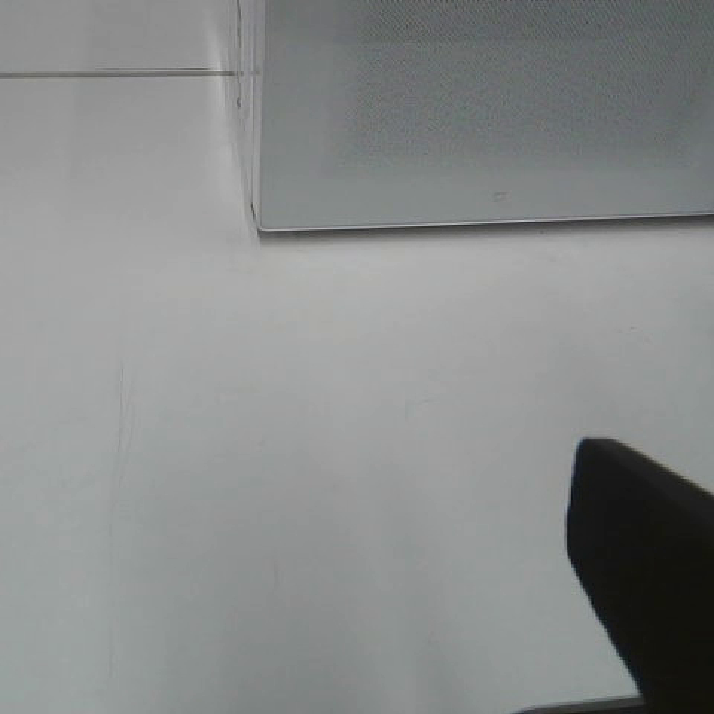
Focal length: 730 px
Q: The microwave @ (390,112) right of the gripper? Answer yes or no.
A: Yes.
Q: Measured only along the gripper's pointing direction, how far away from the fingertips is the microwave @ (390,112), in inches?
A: Estimated 14.9 inches.
